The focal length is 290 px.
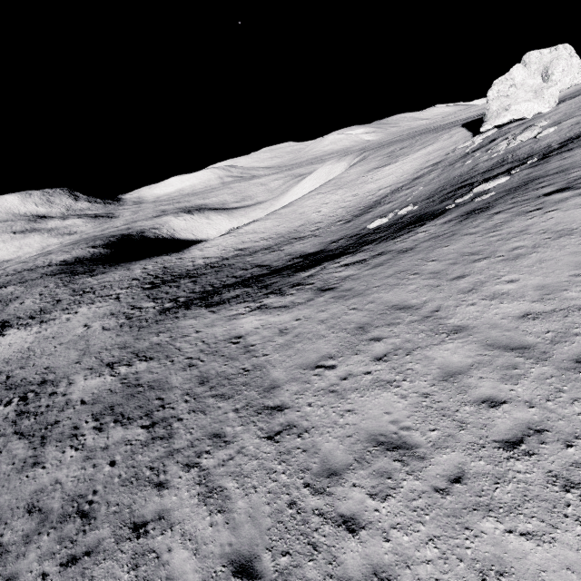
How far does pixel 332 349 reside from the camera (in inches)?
440

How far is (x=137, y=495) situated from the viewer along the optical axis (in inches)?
343

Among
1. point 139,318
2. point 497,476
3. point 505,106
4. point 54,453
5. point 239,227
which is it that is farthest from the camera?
point 239,227

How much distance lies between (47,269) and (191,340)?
7259cm

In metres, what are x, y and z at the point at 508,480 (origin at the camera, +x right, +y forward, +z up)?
(4.10, 5.45, -3.57)

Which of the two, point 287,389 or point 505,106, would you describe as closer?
point 287,389

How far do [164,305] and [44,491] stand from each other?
63.4ft

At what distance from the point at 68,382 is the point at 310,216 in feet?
128

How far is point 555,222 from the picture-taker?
1148cm

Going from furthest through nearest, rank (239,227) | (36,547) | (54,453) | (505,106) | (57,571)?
(239,227)
(505,106)
(54,453)
(36,547)
(57,571)

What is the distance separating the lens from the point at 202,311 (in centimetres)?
2267

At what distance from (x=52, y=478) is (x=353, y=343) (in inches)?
480

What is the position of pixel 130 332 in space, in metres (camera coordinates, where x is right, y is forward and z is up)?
(-13.00, 23.58, -3.43)

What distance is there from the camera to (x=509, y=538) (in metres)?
4.80

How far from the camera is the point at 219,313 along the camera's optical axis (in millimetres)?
20984

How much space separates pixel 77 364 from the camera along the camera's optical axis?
20.5m

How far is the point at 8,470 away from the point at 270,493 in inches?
485

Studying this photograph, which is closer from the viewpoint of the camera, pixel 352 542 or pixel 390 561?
pixel 390 561

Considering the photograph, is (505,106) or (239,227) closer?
(505,106)

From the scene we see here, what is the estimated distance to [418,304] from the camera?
11219 mm

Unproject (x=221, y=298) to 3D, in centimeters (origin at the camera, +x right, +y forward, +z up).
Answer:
(-591, 2472, -66)

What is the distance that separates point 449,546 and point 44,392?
2203 cm

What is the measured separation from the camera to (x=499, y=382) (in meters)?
7.14
